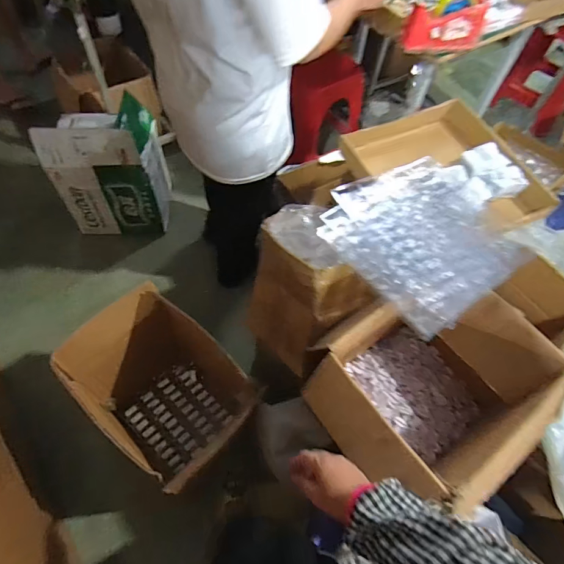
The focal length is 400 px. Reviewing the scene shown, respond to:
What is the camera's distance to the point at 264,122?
920 millimetres

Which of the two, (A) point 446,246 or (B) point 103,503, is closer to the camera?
(A) point 446,246

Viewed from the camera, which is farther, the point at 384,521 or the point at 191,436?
the point at 191,436

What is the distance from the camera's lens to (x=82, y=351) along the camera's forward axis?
0.859m

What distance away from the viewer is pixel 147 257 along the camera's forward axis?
178.3 cm

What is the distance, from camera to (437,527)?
38.3cm

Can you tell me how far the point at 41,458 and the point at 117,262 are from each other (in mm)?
772

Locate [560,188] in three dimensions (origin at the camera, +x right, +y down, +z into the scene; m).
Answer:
(1.050, -0.351, 1.519)

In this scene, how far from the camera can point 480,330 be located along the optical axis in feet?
2.580

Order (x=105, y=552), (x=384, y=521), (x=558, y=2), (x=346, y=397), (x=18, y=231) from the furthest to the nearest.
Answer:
(x=18, y=231) > (x=558, y=2) > (x=105, y=552) > (x=346, y=397) > (x=384, y=521)

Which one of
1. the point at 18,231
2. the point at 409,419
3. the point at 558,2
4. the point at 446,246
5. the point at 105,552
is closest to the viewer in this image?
the point at 446,246

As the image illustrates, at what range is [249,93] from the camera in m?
0.818

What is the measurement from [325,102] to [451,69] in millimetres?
1355

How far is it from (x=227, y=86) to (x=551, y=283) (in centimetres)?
94.2

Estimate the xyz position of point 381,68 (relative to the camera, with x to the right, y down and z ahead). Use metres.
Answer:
(0.500, -1.080, 2.027)

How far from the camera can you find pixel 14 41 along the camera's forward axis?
1917 millimetres

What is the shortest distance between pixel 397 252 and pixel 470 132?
0.537 m

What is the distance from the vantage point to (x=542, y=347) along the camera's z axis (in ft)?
2.412

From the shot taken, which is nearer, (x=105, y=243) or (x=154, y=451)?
(x=154, y=451)

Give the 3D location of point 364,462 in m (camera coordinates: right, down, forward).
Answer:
(0.139, 0.306, 0.670)

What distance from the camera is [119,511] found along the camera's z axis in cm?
106.3

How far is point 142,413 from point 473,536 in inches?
40.52

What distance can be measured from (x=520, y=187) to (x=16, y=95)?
2273 mm
